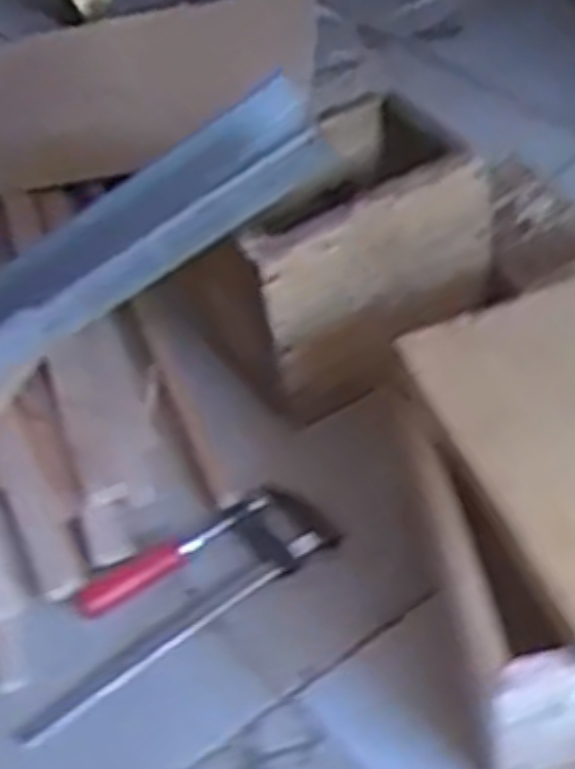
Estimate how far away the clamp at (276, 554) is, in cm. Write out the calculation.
Edge pixels: (12, 736), (330, 522)
Physical size ≈ 26.7 cm
Size in the image = √((330 - 12)² + (736 - 522)²) = 383 px
Focal length ≈ 1260 px
Distance from the camera = focal length · physical size / size in the image = 1260 · 26.7 / 383 = 87.8 cm
